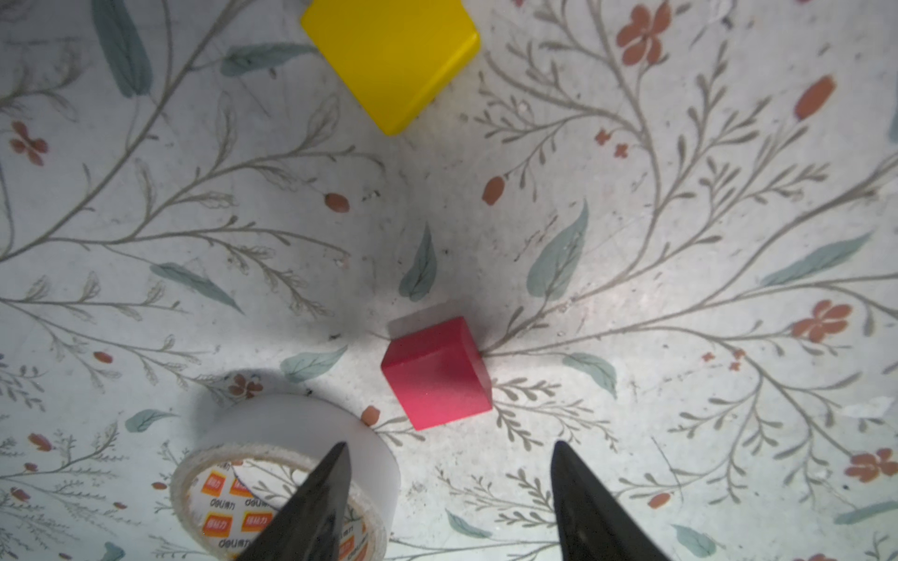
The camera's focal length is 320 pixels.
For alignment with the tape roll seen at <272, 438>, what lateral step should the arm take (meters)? left: 0.064
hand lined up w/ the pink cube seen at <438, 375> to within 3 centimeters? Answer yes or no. Yes.
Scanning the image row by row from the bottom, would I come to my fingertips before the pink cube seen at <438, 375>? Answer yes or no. Yes.
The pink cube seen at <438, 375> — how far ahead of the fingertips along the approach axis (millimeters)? 20
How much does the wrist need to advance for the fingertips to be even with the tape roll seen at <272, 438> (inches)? 0.8
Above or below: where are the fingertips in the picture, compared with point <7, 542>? Above.
